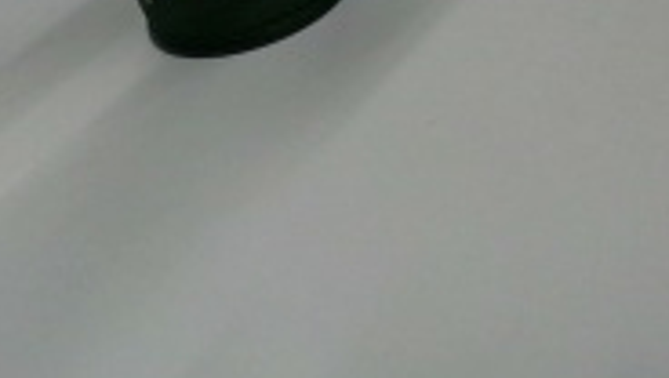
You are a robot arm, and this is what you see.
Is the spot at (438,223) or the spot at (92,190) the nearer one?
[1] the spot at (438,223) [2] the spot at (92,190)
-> [1]
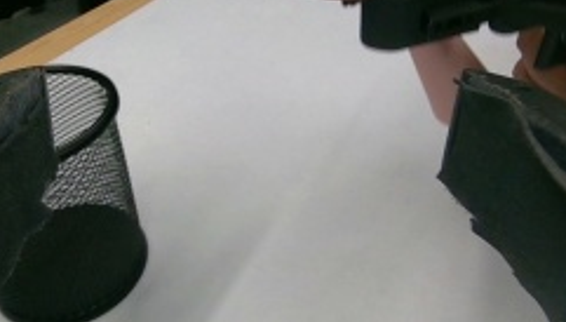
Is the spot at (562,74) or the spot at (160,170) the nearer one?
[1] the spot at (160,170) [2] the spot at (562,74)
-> [2]
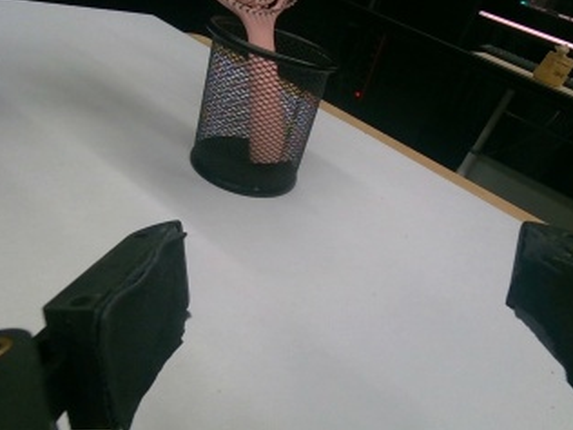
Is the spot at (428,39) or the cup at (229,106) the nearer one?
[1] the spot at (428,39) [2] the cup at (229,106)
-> [2]
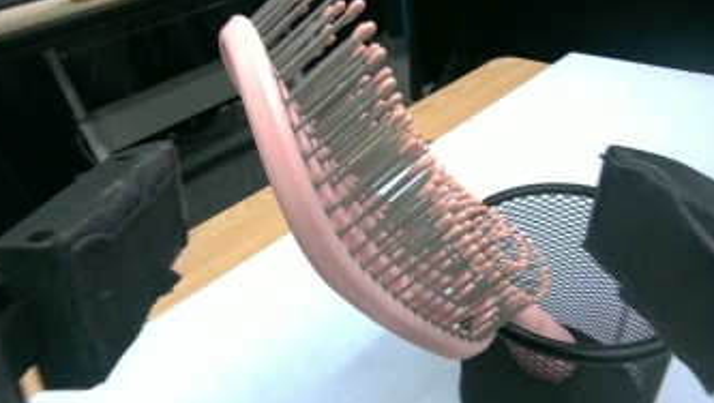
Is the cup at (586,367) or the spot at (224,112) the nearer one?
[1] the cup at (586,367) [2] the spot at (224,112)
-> [1]
